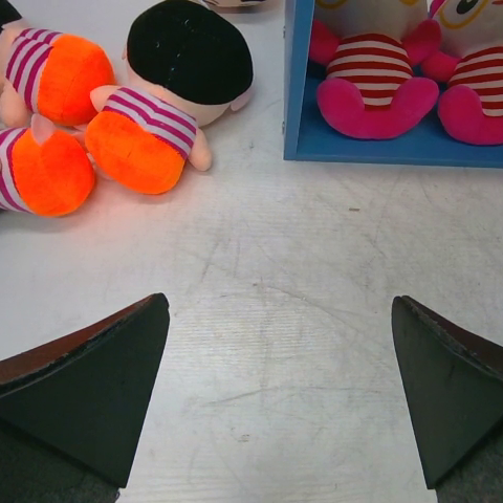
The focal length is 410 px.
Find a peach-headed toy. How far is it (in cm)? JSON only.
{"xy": [28, 70], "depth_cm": 36.0}
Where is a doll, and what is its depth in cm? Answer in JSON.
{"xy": [501, 44], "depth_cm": 37.6}
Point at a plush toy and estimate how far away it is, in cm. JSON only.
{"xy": [368, 42], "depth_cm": 37.1}
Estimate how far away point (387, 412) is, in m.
0.351
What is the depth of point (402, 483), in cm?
33.5
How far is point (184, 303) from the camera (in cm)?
37.0
